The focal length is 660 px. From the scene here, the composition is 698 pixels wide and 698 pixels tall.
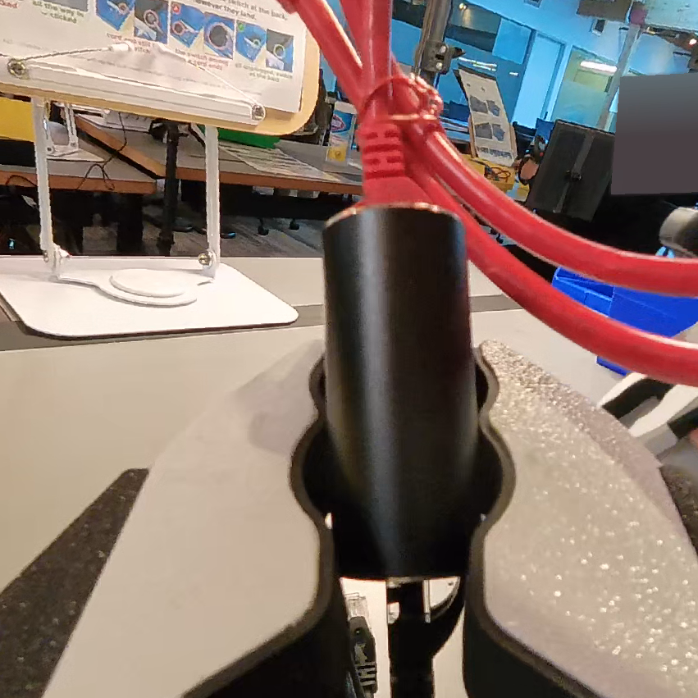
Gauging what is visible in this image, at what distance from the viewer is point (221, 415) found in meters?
0.105

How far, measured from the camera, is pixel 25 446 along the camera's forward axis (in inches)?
14.30

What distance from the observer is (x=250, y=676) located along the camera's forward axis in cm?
6.5

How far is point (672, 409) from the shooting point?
398 millimetres

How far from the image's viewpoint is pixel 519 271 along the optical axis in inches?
4.59

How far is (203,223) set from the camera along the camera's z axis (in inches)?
157.39
